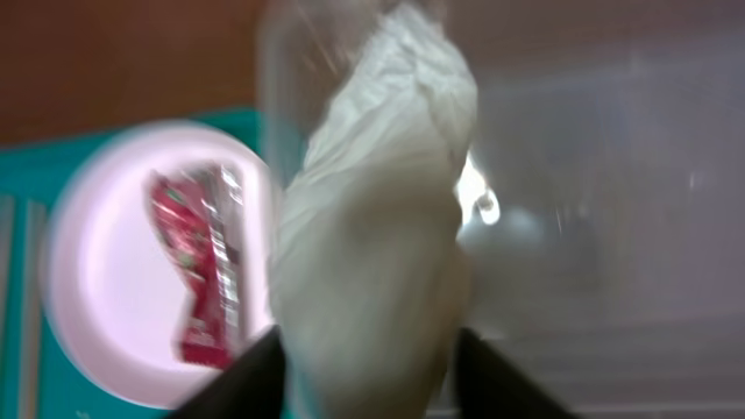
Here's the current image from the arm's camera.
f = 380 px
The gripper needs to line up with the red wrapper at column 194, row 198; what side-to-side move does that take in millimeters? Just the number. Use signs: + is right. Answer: -119
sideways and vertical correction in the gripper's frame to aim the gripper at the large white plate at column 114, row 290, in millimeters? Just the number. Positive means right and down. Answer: (-184, 95)
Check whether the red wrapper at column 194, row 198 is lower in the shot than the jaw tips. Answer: no
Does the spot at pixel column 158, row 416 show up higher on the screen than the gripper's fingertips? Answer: no
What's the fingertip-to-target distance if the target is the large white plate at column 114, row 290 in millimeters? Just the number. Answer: 254
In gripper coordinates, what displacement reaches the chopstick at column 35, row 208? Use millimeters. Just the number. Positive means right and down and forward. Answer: (-263, 51, 193)
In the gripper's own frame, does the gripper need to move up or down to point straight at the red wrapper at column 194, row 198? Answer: down
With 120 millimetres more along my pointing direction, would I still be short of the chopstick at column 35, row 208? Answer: yes
